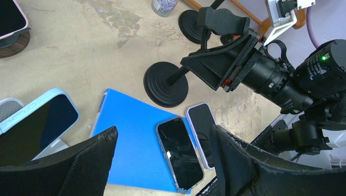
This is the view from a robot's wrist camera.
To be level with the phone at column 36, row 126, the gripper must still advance 31 millimeters.
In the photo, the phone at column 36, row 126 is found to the left of the gripper.
